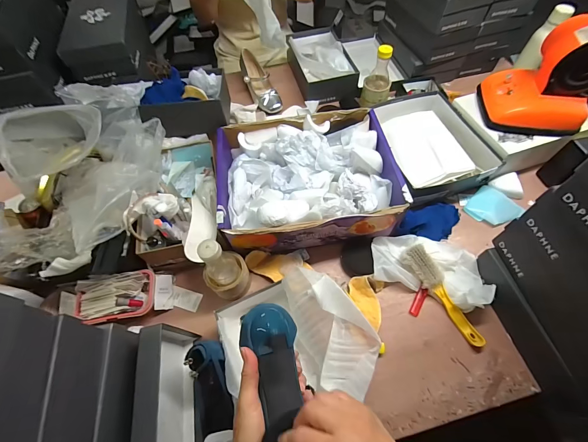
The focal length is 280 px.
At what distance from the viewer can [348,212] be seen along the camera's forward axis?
0.65 meters

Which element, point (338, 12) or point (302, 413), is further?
point (338, 12)

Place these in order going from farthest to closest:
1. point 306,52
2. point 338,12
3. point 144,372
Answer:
1. point 338,12
2. point 306,52
3. point 144,372

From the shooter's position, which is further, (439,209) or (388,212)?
(439,209)

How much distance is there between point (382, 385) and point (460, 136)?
66.2 cm

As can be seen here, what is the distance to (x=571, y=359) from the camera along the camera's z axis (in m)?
0.46

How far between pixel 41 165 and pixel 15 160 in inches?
2.11

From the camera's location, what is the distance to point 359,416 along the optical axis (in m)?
0.27

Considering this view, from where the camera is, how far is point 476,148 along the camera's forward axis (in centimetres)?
74.7

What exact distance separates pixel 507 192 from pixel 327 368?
2.184 ft

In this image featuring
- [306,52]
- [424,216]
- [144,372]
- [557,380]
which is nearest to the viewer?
[144,372]

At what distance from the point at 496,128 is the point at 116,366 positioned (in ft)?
3.12

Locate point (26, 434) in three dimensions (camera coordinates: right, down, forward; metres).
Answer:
(-0.272, 0.217, 0.288)

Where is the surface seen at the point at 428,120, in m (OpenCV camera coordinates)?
(0.386, -0.289, 0.819)

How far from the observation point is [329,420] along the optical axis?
258mm

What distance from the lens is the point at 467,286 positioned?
2.038ft

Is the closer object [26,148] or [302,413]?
[302,413]

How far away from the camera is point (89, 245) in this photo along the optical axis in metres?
0.55

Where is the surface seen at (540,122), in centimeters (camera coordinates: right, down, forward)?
(58.6, -23.5, 67.5)

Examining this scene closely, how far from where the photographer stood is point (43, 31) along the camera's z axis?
0.71m

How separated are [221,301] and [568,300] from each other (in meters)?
0.63

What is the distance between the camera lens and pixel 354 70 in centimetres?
91.2

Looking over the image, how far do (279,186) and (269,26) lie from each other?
0.54 meters
